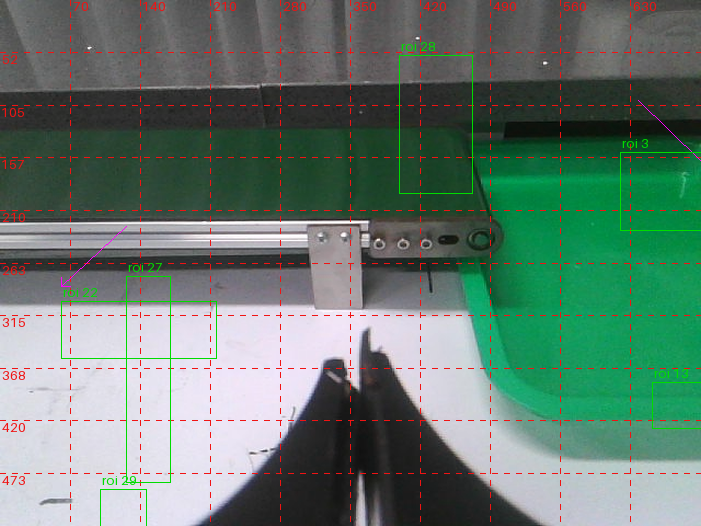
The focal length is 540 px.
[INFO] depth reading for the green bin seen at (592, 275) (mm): 387
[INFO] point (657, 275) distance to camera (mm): 385
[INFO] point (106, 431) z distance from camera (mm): 293
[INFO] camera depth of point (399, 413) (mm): 87
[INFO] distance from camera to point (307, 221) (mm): 335
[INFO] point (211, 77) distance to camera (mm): 510
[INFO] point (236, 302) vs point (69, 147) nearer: point (236, 302)
